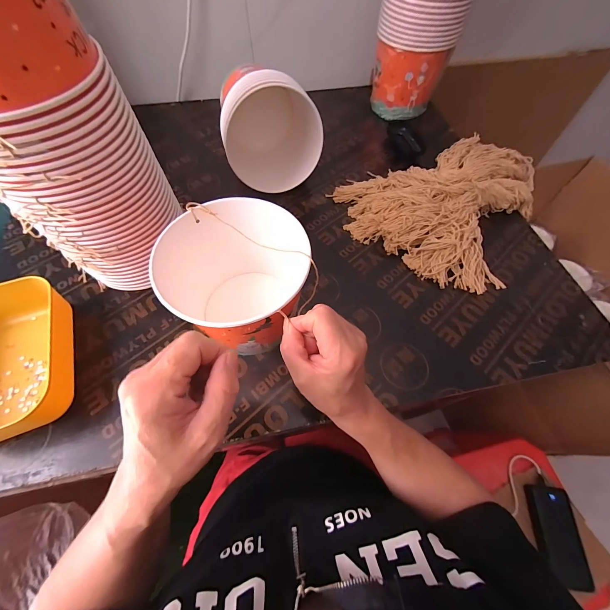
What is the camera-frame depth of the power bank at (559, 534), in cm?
52.5
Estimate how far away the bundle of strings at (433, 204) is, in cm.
48.6
